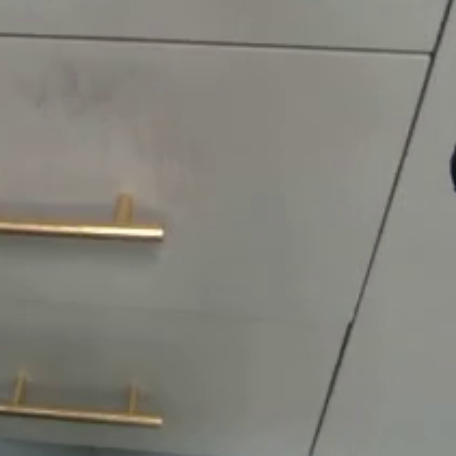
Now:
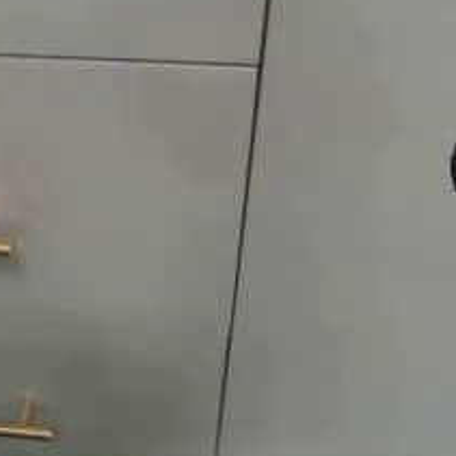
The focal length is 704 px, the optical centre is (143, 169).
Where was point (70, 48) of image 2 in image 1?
[245, 35]
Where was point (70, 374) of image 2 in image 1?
[180, 362]
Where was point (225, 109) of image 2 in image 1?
[391, 95]
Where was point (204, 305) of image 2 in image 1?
[330, 292]
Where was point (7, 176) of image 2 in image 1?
[157, 163]
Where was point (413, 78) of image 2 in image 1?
out of view
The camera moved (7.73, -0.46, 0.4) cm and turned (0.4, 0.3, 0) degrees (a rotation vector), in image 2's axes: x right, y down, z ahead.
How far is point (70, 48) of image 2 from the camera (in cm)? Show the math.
Same point in image 1: (245, 35)
Lens distortion: small
Without the rotation = (245, 35) rotated by (-0.4, -0.3, 0) degrees = (241, 40)
Disparity in x = 241 - 70 = 171 px
Pixels from centre = 241 - 143 = 98 px
Depth = (focal length × move right - pixels from centre × move ahead) / disparity = (704 × 7.73 - 98 × 0.4) / 171 = (5441.92 - 39.2) / 171 = 5402.72 / 171 = 31.6 cm
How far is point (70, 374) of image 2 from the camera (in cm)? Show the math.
Same point in image 1: (180, 362)
Lens distortion: small
Without the rotation = (180, 362) rotated by (-0.4, -0.3, 0) degrees = (176, 367)
Disparity in x = 176 - 70 = 106 px
Pixels from centre = 176 - 143 = 33 px
Depth = (focal length × move right - pixels from centre × move ahead) / disparity = (704 × 7.73 - 33 × 0.4) / 106 = (5441.92 - 13.2) / 106 = 5428.72 / 106 = 51.2 cm
